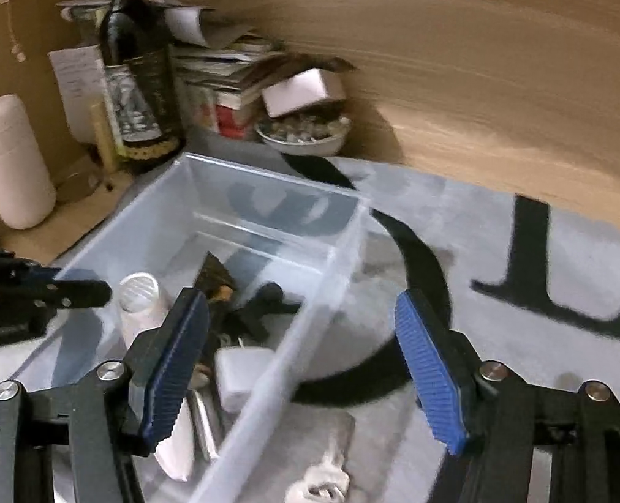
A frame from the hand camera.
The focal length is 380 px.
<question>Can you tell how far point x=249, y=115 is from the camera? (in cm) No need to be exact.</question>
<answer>40cm</answer>
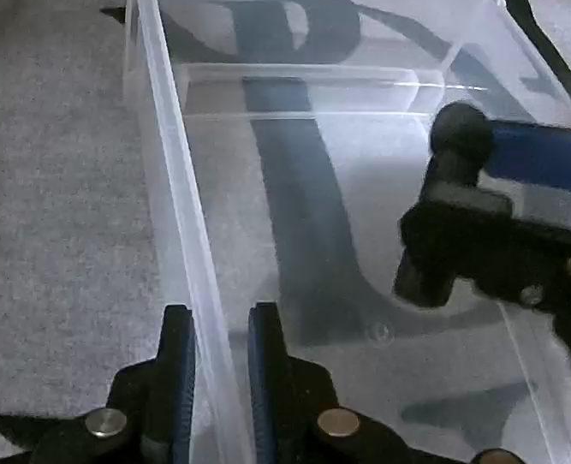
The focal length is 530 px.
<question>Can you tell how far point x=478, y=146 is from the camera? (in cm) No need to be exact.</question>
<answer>15cm</answer>
